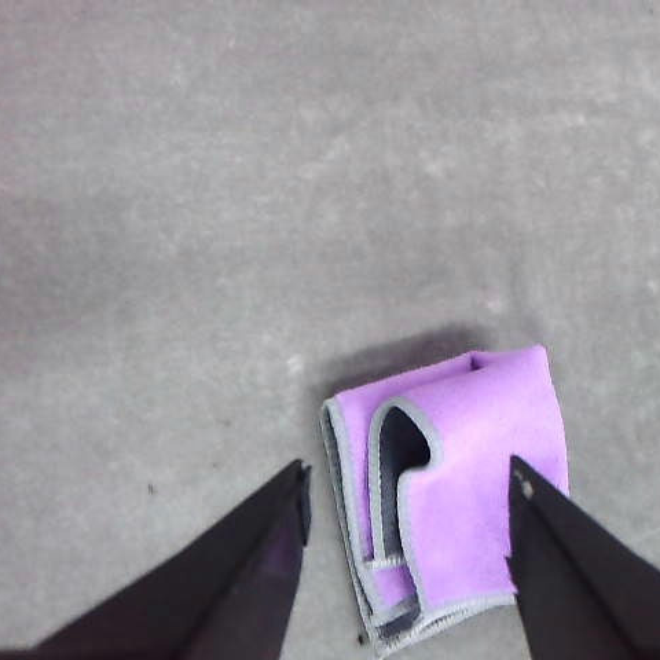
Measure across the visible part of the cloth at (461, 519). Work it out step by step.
Actual size ≈ 13.3 cm
Opposite edges: (427, 366), (482, 611)
Apparent size = √((482 - 427)² + (611 - 366)²) = 251 px
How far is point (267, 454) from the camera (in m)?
0.305
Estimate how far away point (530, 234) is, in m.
0.391
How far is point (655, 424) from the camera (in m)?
0.403
